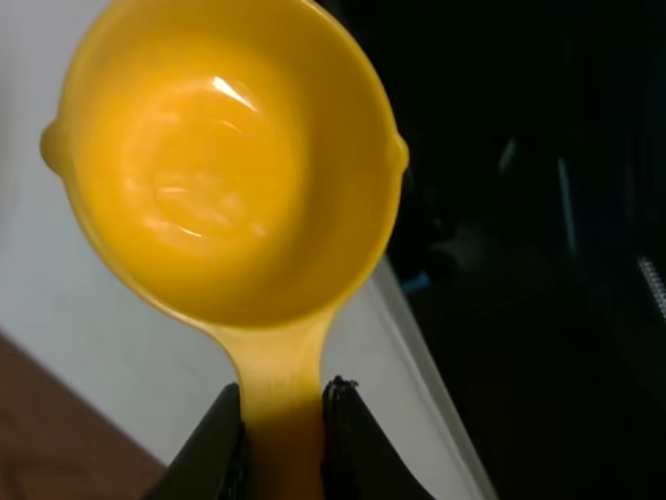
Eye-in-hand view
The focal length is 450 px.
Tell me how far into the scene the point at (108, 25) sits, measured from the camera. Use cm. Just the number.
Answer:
7.9
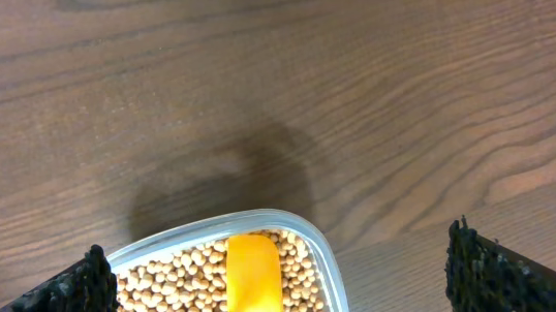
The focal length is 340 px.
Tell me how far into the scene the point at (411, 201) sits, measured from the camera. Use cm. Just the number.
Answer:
29.4
